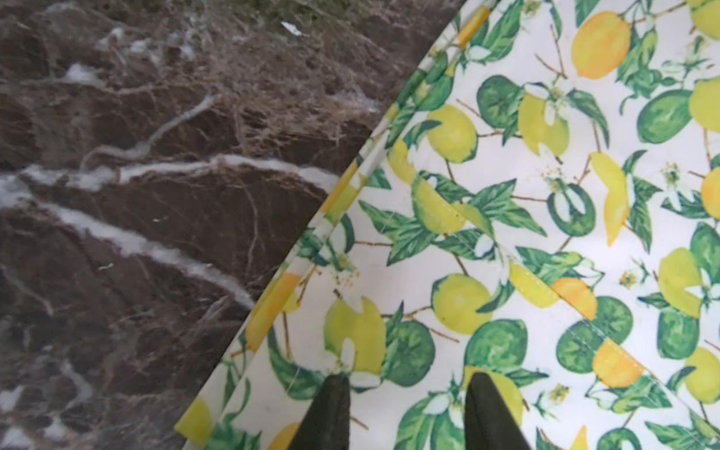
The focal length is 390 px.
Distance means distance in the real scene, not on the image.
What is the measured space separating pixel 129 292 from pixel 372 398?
85 millimetres

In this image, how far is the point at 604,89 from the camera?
5.51 inches

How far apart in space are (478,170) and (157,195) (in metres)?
0.110

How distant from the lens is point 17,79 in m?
0.135

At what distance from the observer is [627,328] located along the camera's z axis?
143 mm

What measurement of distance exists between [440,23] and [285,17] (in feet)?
0.196

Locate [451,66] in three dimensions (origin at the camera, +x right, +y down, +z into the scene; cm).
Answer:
(3.6, -5.8, 14.3)

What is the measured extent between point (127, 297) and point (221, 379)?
0.038 metres

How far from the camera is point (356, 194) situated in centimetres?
14.1

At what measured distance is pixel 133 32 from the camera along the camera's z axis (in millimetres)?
138

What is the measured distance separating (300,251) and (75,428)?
8.0 cm

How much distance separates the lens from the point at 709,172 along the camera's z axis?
0.469 ft

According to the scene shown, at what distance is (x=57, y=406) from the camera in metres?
0.135

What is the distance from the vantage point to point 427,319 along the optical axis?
0.140 meters

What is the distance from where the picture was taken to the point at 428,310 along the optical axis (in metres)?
0.140

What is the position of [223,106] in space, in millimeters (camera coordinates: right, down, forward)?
(-47, -39, 140)

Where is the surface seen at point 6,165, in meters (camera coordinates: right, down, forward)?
(-0.109, -0.019, 0.134)

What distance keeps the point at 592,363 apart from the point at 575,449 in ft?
0.096
